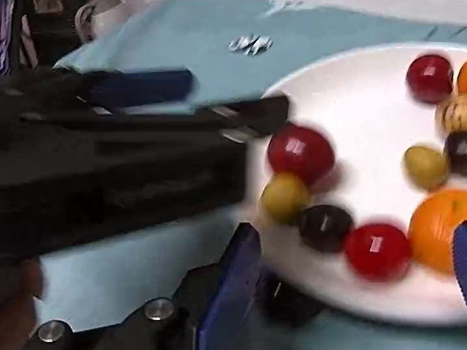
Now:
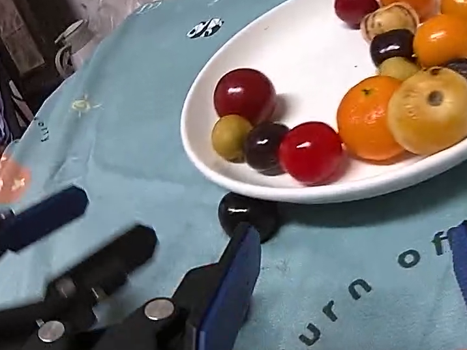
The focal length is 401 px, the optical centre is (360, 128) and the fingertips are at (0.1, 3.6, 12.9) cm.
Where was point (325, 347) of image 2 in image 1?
out of view
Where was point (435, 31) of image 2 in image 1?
out of view
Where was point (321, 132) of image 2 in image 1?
[393, 235]
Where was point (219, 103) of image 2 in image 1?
[275, 158]
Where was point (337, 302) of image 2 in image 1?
out of view
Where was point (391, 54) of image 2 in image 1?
out of view
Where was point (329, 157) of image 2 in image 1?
[396, 262]
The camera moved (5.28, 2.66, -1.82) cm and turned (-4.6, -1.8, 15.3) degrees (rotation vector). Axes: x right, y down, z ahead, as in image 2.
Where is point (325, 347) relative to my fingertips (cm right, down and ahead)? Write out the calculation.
Same point in image 1: out of view, so can't triangulate
Estimated depth ≈ 15.0 cm
Right of the camera ≈ -1.4 cm
Down from the camera ≈ 9.2 cm
From the fingertips = (right, down, depth) − fingertips = (-1.4, 9.2, 15.0) − (0.1, 3.6, 12.9) = (-1.5, 5.6, 2.1) cm
Between the fingers? no
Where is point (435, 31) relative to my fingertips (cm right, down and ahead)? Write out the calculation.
Same point in image 1: out of view, so can't triangulate
Estimated depth ≈ 23.1 cm
Right of the camera ≈ 4.5 cm
Down from the camera ≈ -5.8 cm
From the fingertips = (right, down, depth) − fingertips = (4.5, -5.8, 23.1) − (0.1, 3.6, 12.9) = (4.4, -9.4, 10.2) cm
Between the fingers? no
